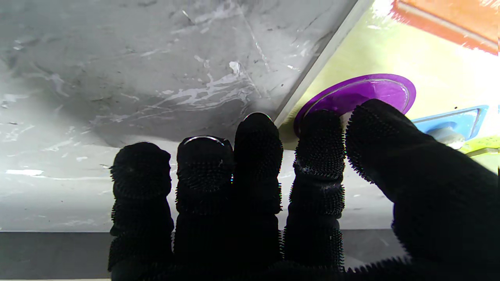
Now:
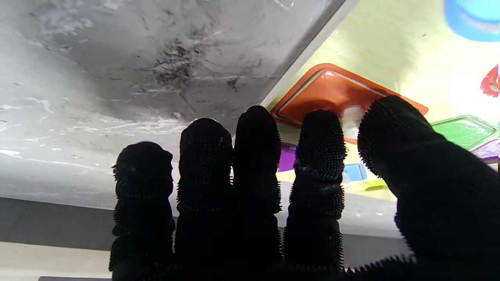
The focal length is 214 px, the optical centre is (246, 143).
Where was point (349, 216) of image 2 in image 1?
hidden
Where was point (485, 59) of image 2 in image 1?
out of view
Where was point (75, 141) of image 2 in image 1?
[101, 141]
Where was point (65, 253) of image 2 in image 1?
out of view
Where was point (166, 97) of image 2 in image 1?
[219, 33]
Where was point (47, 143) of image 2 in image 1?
[70, 151]
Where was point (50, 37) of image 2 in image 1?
out of view
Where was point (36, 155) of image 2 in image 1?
[61, 171]
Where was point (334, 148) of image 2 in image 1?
on the gripper
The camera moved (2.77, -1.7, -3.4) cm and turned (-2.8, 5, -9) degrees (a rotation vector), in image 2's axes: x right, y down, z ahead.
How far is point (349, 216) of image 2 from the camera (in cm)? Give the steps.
Match in image 1: hidden, so can't triangulate
Depth: about 35.6 cm
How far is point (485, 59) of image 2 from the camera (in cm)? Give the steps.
Match in image 1: out of view, so can't triangulate
Depth: about 6.7 cm
